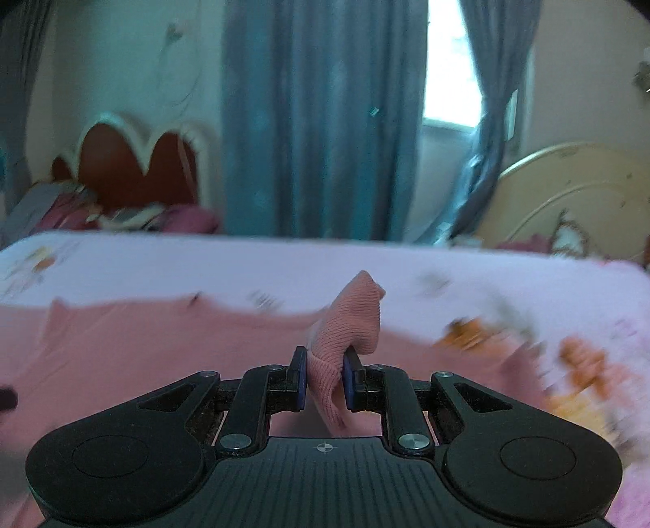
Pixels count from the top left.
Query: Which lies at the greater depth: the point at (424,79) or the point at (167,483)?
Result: The point at (424,79).
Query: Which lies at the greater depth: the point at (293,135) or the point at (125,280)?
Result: The point at (293,135).
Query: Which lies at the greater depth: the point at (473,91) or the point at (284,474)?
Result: The point at (473,91).
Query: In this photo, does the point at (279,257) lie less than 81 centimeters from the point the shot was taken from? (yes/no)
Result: Yes.
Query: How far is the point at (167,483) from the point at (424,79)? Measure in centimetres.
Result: ~126.1 centimeters.
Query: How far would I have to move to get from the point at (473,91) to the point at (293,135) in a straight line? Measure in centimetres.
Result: ~80.4 centimeters.
